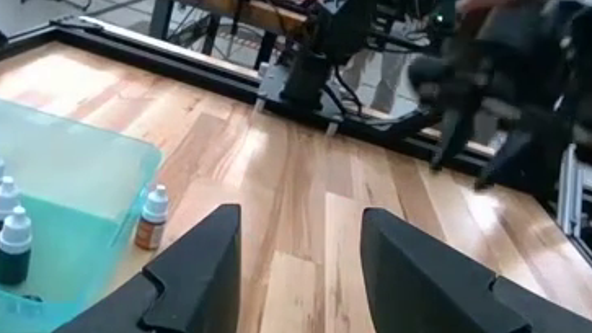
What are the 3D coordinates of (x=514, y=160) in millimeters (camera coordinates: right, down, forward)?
(170, -5, 424)

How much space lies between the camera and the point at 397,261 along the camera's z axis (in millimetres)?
87

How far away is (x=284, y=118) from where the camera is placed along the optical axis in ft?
2.491

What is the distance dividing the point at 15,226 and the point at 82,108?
0.300m

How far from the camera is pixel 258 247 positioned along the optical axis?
0.430 meters

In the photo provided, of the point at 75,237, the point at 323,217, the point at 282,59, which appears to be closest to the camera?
the point at 75,237

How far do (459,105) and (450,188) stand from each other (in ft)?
0.893

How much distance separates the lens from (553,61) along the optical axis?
420 millimetres

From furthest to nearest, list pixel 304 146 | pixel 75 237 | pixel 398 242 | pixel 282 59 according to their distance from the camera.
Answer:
pixel 282 59 > pixel 304 146 > pixel 75 237 > pixel 398 242

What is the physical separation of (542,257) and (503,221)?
0.234 feet

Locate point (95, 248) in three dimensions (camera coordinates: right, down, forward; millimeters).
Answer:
(-139, 57, 360)

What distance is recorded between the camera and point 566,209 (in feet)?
2.304

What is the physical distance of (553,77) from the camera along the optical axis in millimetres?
425

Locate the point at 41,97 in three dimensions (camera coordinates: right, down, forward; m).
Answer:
(-0.280, -0.076, 0.560)

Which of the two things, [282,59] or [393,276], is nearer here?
[393,276]

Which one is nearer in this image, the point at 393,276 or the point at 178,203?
the point at 393,276

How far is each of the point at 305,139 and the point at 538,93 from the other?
0.327 m

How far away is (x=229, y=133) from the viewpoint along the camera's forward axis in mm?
640

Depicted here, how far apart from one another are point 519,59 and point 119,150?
323 mm

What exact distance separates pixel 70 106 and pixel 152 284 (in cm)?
54.8

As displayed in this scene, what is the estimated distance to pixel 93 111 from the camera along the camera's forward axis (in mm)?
568

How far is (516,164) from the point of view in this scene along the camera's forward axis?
428 mm

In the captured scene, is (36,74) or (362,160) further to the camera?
(362,160)
